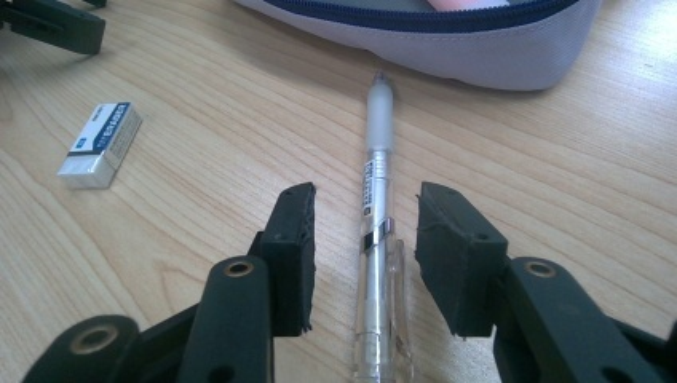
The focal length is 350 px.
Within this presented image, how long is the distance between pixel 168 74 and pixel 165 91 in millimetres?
15

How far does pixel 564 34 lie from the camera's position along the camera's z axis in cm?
13.6

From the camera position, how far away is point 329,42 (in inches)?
7.75

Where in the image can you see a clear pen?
(377, 216)

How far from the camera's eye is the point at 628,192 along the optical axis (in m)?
0.125

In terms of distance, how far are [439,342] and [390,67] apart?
0.433ft

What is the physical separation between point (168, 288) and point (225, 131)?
0.075m

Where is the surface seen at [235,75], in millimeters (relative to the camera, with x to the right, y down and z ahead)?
(-55, -62, 188)

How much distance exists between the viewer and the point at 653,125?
0.465ft

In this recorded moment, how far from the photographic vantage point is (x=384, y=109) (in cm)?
15.0

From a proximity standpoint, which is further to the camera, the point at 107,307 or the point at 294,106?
the point at 294,106

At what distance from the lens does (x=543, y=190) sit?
0.129 m

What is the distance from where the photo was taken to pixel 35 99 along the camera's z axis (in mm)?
192

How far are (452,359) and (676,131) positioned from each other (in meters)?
0.132

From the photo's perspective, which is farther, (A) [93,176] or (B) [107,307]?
(A) [93,176]

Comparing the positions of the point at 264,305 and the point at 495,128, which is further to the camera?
the point at 495,128

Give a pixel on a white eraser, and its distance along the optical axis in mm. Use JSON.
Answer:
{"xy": [101, 144], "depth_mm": 149}

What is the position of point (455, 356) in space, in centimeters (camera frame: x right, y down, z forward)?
(3.4, 4.8, 10.0)

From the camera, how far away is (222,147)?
0.515 ft
